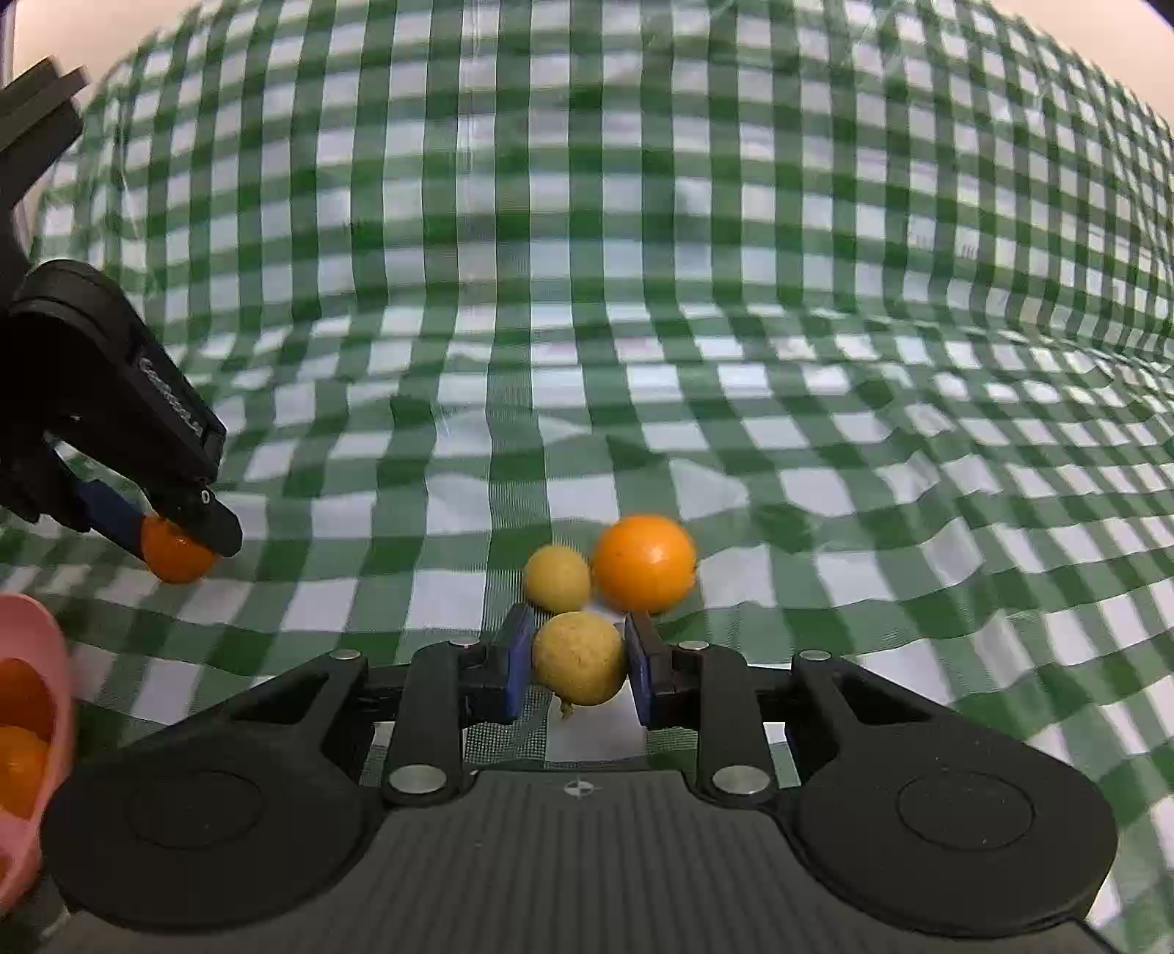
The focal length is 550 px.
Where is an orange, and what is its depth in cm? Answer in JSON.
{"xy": [646, 561], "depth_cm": 19.4}
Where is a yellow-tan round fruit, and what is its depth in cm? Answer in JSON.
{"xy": [580, 664], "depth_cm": 12.0}
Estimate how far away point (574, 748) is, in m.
0.162
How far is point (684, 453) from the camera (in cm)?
28.7
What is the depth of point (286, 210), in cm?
38.2
